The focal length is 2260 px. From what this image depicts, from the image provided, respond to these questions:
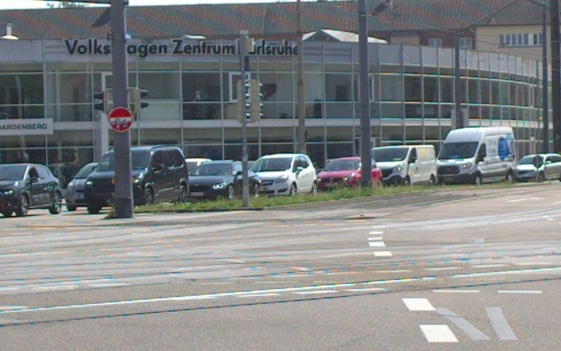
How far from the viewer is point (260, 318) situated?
2081 cm

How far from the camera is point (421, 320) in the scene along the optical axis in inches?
811

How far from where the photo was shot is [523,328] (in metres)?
19.9

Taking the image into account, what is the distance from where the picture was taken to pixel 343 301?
74.5 feet

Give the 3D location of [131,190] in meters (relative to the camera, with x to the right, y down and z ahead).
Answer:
(-4.11, 0.42, 62.49)

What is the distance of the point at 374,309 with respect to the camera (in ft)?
71.7

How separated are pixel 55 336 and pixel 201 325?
5.24 feet

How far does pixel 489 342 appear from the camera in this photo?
61.6 ft

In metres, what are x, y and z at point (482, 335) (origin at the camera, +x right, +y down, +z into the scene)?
(1.71, 1.35, 19.25)

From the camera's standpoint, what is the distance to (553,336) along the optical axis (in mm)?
19231

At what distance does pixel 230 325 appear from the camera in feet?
66.4

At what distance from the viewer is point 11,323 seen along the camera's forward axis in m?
20.3

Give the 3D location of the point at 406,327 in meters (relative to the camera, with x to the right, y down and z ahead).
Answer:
(1.11, 1.34, 20.08)
